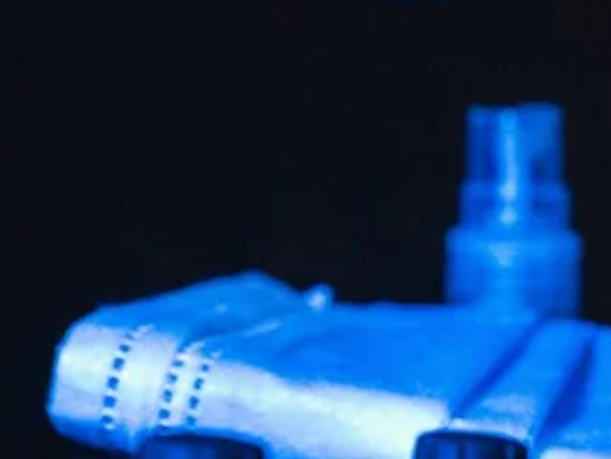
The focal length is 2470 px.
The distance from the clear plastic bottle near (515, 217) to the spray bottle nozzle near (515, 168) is 11 mm.
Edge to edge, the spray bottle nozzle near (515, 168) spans 17 mm.
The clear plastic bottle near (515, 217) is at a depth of 420 mm.
